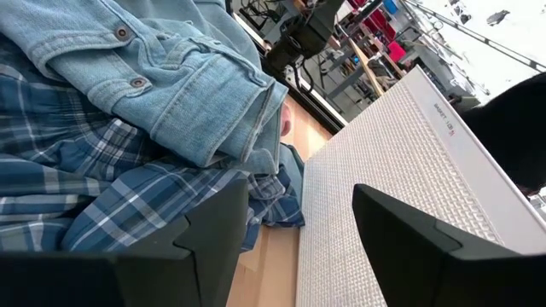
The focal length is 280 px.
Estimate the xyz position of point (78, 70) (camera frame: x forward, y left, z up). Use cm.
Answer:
(16.1, 11.5, 4.8)

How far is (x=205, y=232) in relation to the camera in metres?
0.067

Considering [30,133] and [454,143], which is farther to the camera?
[454,143]

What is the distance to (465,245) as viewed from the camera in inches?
2.36

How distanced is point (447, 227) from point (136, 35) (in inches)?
7.78

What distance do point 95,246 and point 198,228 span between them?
0.098 m

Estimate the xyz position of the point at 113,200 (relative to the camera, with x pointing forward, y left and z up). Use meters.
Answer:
(0.146, 0.085, -0.026)

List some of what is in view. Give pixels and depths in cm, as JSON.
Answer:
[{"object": "denim shirt", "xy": [154, 76], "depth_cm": 17.1}]

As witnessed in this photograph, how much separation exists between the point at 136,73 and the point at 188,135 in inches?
2.10

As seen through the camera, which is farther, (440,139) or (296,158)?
(296,158)

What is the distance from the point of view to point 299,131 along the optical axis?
1.784ft

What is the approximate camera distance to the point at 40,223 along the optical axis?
13.2 cm

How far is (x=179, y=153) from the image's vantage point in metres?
0.171

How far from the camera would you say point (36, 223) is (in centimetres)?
13.1

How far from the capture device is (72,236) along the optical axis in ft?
0.440

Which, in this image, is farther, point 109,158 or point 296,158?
point 296,158

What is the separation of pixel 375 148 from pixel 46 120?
0.298m

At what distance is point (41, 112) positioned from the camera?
16.4 cm
